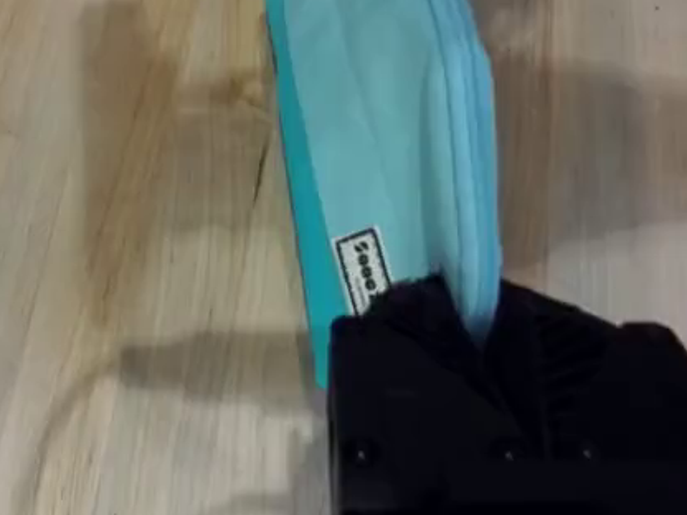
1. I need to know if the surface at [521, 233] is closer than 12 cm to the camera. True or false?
false
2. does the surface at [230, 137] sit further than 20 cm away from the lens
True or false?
true
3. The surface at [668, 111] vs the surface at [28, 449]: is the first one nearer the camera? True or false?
false
